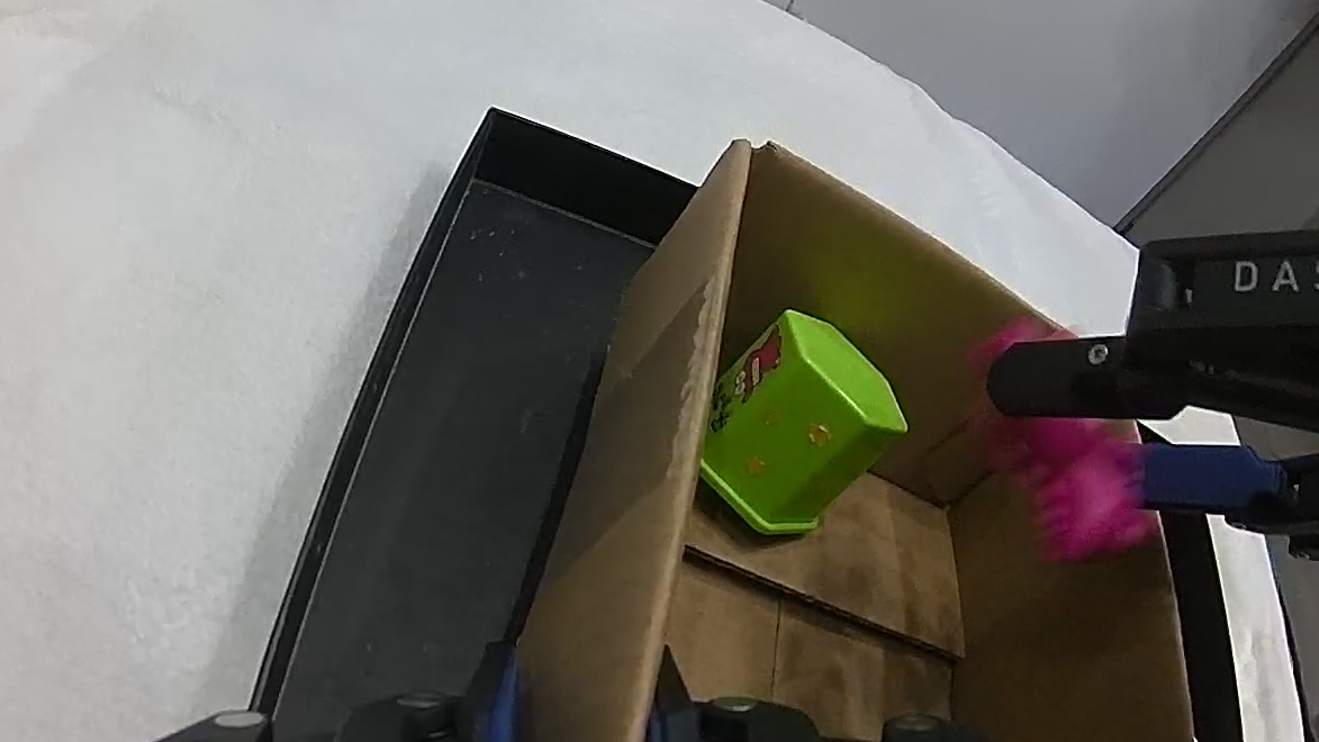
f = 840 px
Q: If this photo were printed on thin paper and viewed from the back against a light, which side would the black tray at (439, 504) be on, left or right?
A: Right
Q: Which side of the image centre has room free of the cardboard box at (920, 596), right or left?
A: Left
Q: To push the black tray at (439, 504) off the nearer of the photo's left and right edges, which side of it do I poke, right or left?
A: Right
